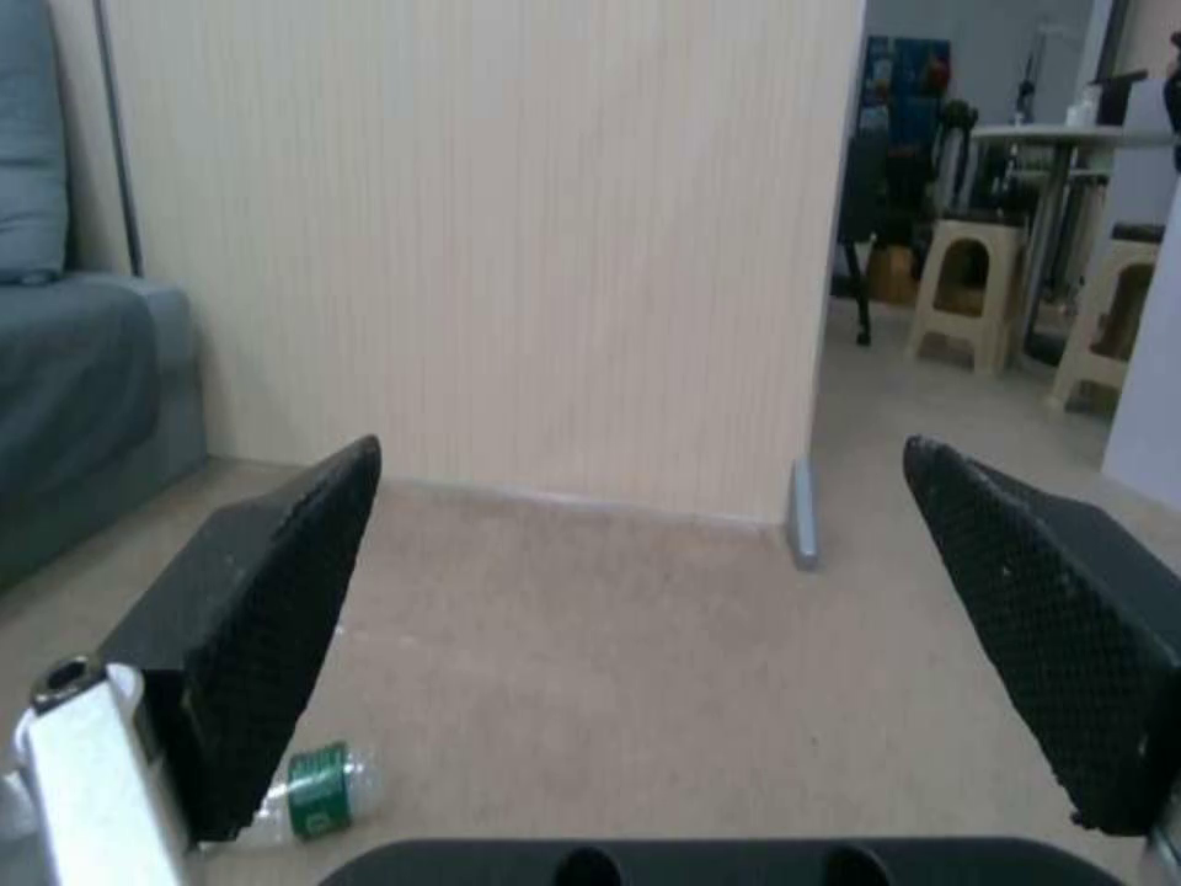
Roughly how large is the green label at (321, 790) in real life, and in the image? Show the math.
True size ~ 5.6 cm
Edges: (288, 792), (346, 789)
Size in the image = sqrt((346 - 288)**2 + (792 - 789)**2) = 58 px
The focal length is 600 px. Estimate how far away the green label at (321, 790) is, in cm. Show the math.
Distance = focal length * true size / size in the image = 600 * 5.6 / 58 = 57.9 cm
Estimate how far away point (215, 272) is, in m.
1.226
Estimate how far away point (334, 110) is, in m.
1.105
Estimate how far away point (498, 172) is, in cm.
110.5
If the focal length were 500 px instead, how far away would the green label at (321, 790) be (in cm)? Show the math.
Distance = focal length * true size / size in the image = 500 * 5.6 / 58 = 48.3 cm
